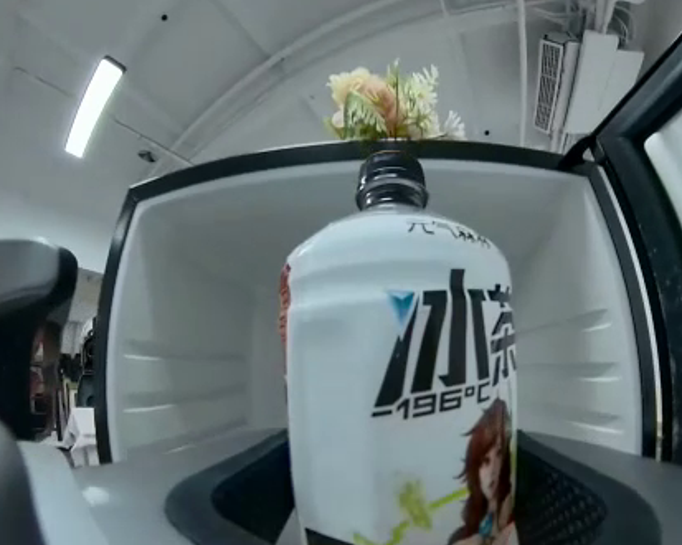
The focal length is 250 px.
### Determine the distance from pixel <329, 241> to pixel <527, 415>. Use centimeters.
Best guess: 29.6cm.

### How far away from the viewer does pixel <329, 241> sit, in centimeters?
It's about 6.6cm away.

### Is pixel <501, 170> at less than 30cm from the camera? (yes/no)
yes

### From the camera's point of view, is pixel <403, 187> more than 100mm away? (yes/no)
no

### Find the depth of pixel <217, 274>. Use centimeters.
28.4cm from the camera.

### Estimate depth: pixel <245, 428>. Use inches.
Somewhere near 11.4in.

